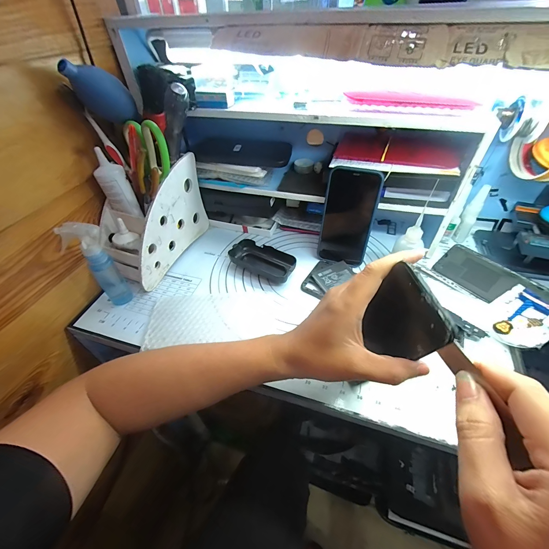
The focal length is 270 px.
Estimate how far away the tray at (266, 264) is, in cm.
44.8
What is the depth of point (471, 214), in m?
0.427
